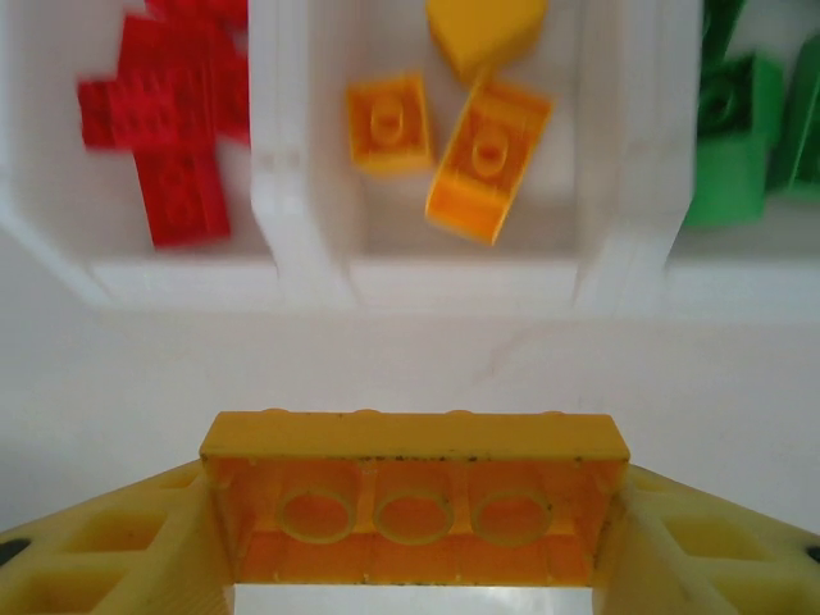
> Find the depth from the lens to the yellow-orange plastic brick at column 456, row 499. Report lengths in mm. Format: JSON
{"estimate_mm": 80}
